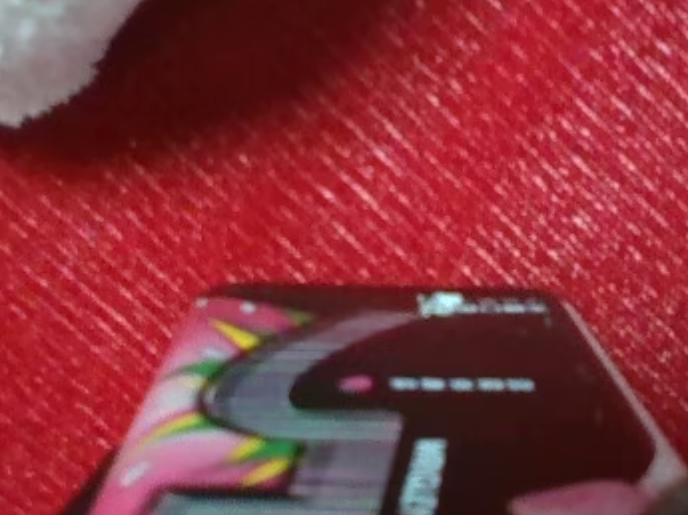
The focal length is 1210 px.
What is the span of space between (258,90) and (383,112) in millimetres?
14

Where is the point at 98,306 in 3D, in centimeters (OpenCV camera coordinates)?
(-2.8, 0.6, 13.9)

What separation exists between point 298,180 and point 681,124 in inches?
1.66

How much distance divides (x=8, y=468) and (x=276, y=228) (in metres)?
0.04

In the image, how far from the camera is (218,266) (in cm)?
13.8

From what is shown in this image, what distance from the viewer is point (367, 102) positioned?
0.13 metres

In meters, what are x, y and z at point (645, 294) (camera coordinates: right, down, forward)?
(0.034, 0.004, 0.137)

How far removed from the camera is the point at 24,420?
0.14 meters

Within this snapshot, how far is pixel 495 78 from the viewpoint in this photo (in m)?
0.13

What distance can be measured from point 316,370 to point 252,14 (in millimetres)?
41

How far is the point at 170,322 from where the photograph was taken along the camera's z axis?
14.0cm

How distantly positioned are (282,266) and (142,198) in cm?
1.7

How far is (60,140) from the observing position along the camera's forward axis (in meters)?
0.13

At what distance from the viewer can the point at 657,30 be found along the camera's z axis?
0.425ft

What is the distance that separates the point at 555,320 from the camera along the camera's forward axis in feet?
0.42

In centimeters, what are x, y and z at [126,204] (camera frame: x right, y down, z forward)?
(-2.4, -0.6, 13.6)

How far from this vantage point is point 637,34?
5.10 inches
